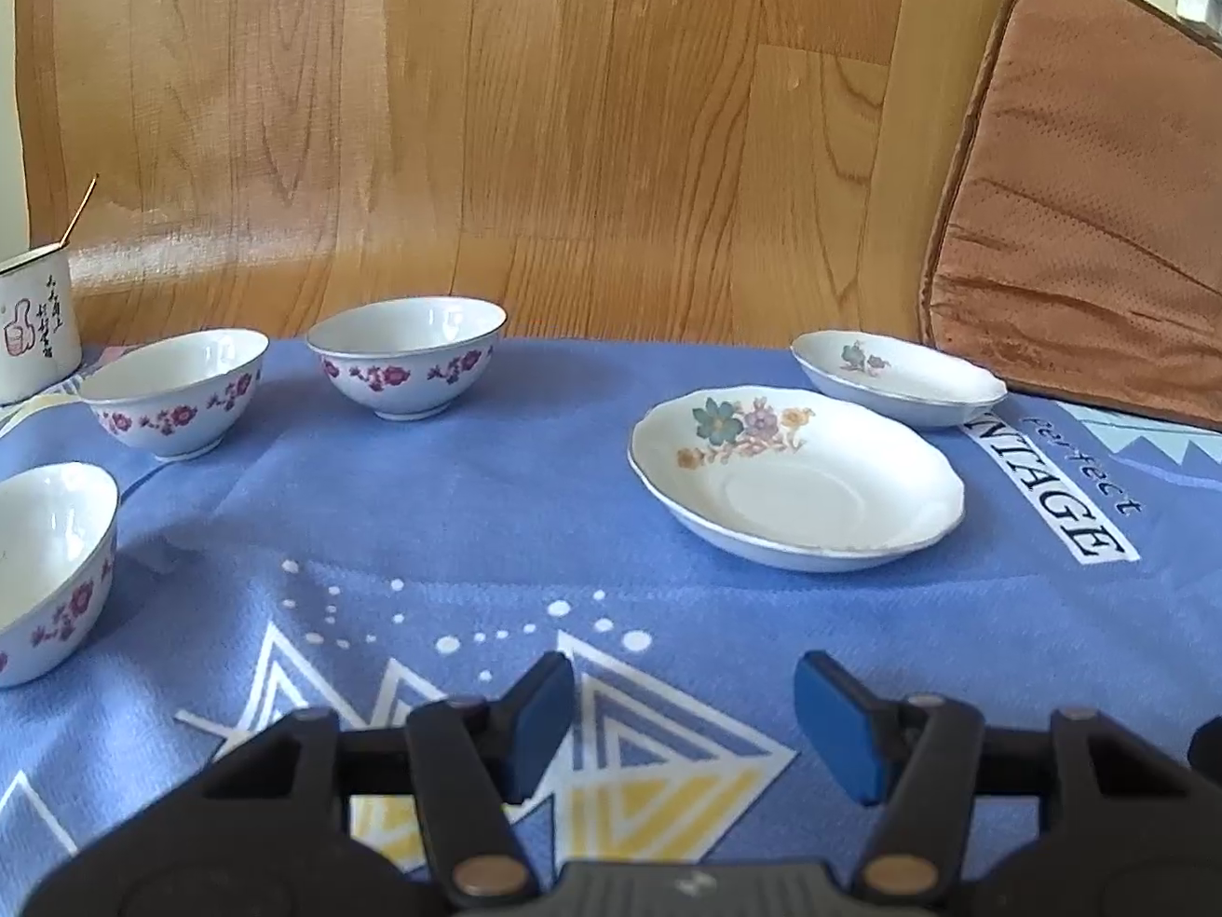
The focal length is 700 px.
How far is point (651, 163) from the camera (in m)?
0.402
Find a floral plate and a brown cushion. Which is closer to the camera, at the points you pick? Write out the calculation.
Floral plate: pixel (805, 482), depth ≈ 26.1 cm
Brown cushion: pixel (1125, 196), depth ≈ 40.2 cm
Comparison: 26.1 < 40.2
Closer: floral plate
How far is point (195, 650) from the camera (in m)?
0.152
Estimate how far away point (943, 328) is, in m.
0.441
